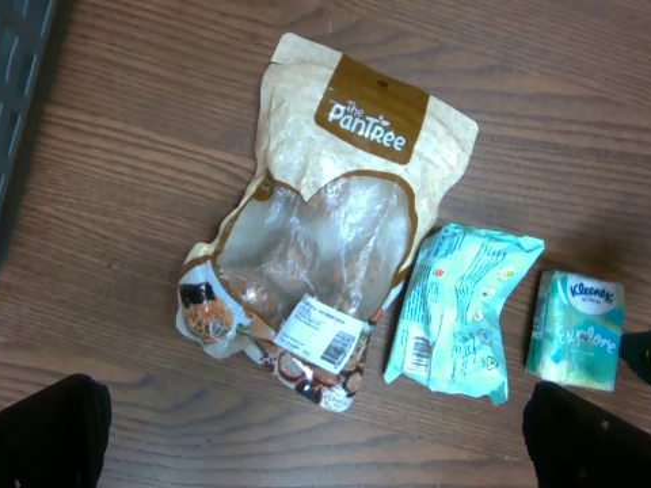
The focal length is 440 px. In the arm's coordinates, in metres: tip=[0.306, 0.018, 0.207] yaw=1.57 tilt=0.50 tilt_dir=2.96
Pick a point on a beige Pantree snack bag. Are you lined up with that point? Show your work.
Beige Pantree snack bag: at (289, 285)
Going straight down, the gripper lands at: (283, 309)
Gap right in the image ≈ 0.004 m
Gap up in the image ≈ 0.015 m
Image right, in the arm's axes = (cos(yaw), sin(yaw)) = (cos(1.57), sin(1.57)) = (0.001, 1.000)
Image up, in the arm's axes = (-sin(yaw), cos(yaw)) = (-1.000, 0.001)
Move = gap right * image right + gap up * image up = 0.004 * (0.001, 1.000) + 0.015 * (-1.000, 0.001) = (-0.015, 0.004) m
New position = tip + move = (0.306, 0.018) + (-0.015, 0.004) = (0.291, 0.022) m
Distance to move = sqrt((-0.015)^2 + 0.004^2) = 0.016 m
Lined up (within 0.02 m)? 0.016 < 0.02, so yes
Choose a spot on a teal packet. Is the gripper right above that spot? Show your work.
Teal packet: at (476, 262)
Going straight down, the gripper lands at: (283, 309)
Gap right in the image ≈ 0.125 m
Gap up in the image ≈ 0.030 m
Image right, in the arm's axes = (cos(yaw), sin(yaw)) = (cos(1.57), sin(1.57)) = (0.001, 1.000)
Image up, in the arm's axes = (-sin(yaw), cos(yaw)) = (-1.000, 0.001)
Move = gap right * image right + gap up * image up = 0.125 * (0.001, 1.000) + 0.030 * (-1.000, 0.001) = (-0.030, 0.125) m
New position = tip + move = (0.306, 0.018) + (-0.030, 0.125) = (0.276, 0.143) m
Distance to move = sqrt((-0.030)^2 + 0.125^2) = 0.129 m
Lined up (within 0.02 m)? 0.129 >= 0.02, so no
